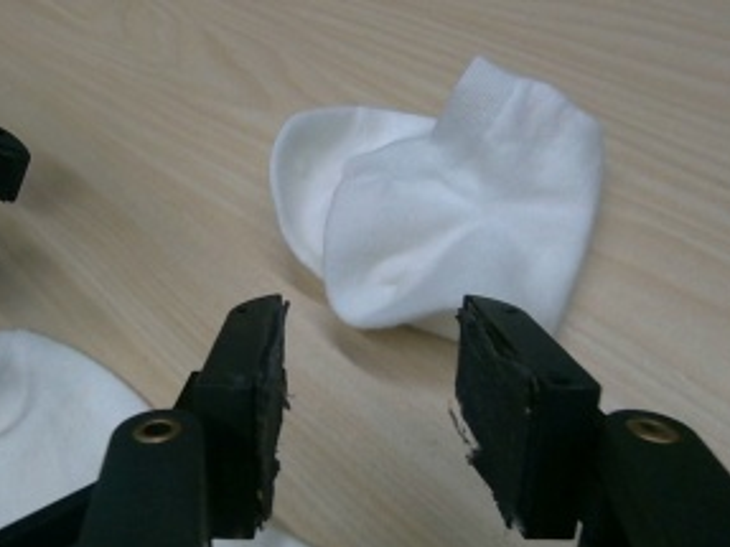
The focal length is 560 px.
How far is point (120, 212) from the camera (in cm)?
20.8
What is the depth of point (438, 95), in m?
0.217
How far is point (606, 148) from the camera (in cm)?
19.3
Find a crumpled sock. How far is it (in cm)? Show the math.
Location: (448, 202)
Opposite edges: (275, 198), (599, 198)
Size in pixels = 599 - 275 = 324 px
Actual size ≈ 9.8 cm
Depth = focal length * actual size / size in pixels = 560 * 9.8 / 324 = 16.9 cm
